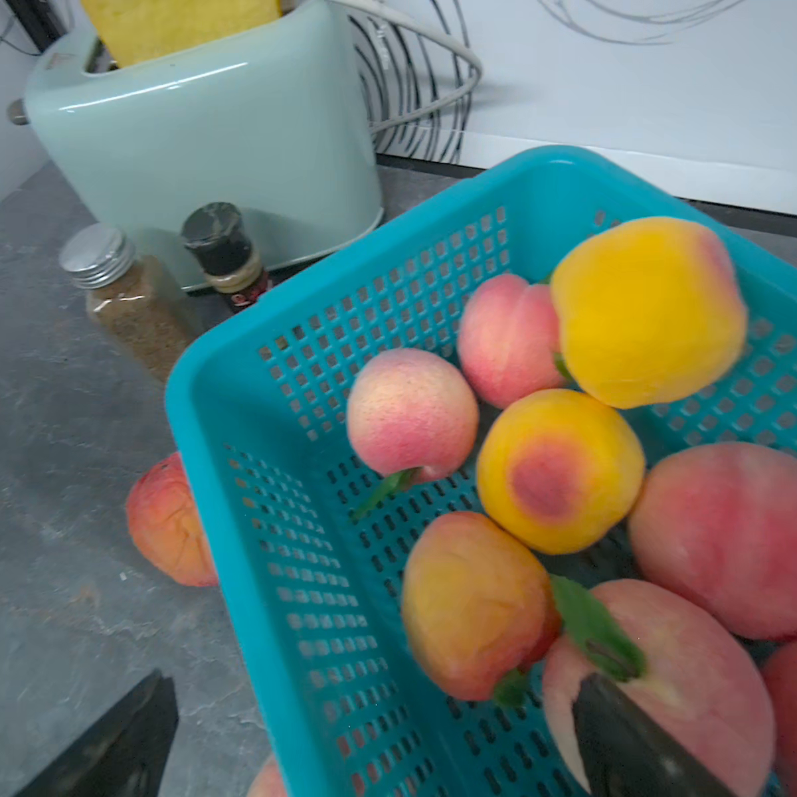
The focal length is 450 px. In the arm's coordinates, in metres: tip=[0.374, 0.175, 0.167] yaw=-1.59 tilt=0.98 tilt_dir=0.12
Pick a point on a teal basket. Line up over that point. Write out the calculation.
Teal basket: at (192, 442)
Where the gripper would land: (424, 655)
Error right in the picture ≈ -0.098 m
Error up in the picture ≈ 0.077 m
Picture right, in the arm's axes = (cos(yaw), sin(yaw)) = (cos(-1.59), sin(-1.59)) = (-0.019, -1.000)
Picture up, in the arm's axes = (-sin(yaw), cos(yaw)) = (1.000, -0.019)
Move = error right × picture right + error up × picture up = -0.098 × (-0.019, -1.000) + 0.077 × (1.000, -0.019) = (0.079, 0.097) m
New position = tip + move = (0.374, 0.175) + (0.079, 0.097) = (0.453, 0.272) m
Distance to move = √(0.079² + 0.097²) = 0.125 m
Lined up before the move (within 0.02 m)? 0.125 ≥ 0.02, so no
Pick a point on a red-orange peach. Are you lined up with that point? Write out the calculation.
Red-orange peach: at (167, 519)
Where the gripper would land: (424, 655)
Error right in the picture ≈ -0.130 m
Error up in the picture ≈ 0.057 m
Picture right, in the arm's axes = (cos(yaw), sin(yaw)) = (cos(-1.59), sin(-1.59)) = (-0.019, -1.000)
Picture up, in the arm's axes = (-sin(yaw), cos(yaw)) = (1.000, -0.019)
Move = error right × picture right + error up × picture up = -0.130 × (-0.019, -1.000) + 0.057 × (1.000, -0.019) = (0.059, 0.129) m
New position = tip + move = (0.374, 0.175) + (0.059, 0.129) = (0.433, 0.304) m
Distance to move = √(0.059² + 0.129²) = 0.142 m
Lined up (within 0.02 m)? 0.142 ≥ 0.02, so no
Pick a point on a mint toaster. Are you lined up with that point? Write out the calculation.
Mint toaster: at (205, 125)
Where the gripper would land: (424, 655)
Error right in the picture ≈ -0.126 m
Error up in the picture ≈ 0.283 m
Picture right, in the arm's axes = (cos(yaw), sin(yaw)) = (cos(-1.59), sin(-1.59)) = (-0.019, -1.000)
Picture up, in the arm's axes = (-sin(yaw), cos(yaw)) = (1.000, -0.019)
Move = error right × picture right + error up × picture up = -0.126 × (-0.019, -1.000) + 0.283 × (1.000, -0.019) = (0.285, 0.121) m
New position = tip + move = (0.374, 0.175) + (0.285, 0.121) = (0.659, 0.296) m
Distance to move = √(0.285² + 0.121²) = 0.310 m
Lined up (within 0.02 m)? 0.310 ≥ 0.02, so no
